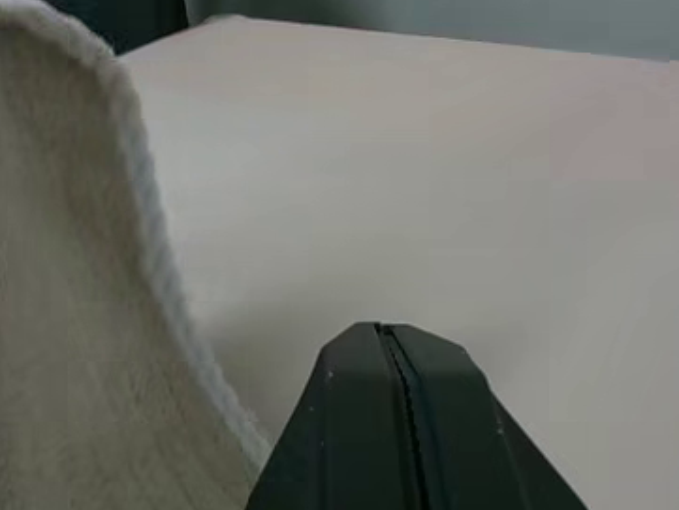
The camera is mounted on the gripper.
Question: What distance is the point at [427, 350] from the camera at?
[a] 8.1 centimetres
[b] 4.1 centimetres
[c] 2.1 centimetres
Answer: a

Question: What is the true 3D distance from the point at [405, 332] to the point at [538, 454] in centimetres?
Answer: 2.3 centimetres.

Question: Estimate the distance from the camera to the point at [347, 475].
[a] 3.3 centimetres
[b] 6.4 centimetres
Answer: b

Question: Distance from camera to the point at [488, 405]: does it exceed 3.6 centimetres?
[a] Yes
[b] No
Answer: a

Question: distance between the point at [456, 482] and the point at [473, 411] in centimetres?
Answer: 1.0 centimetres.

